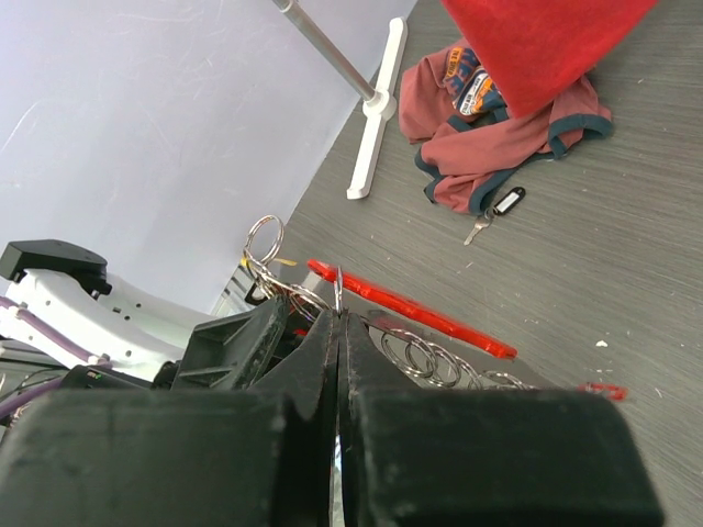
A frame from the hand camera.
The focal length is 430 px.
> I want to know how far the surface at (234, 236) is from the surface at (188, 49). (Unit: centimetres) Leave out the unit.
34.6
> How far back from the lens is the surface at (234, 236)? (Unit: centimetres) Leave out the unit.
88.0
> Range to the surface at (634, 125)? (Unit: centimetres) Leave out the unit.
49.9
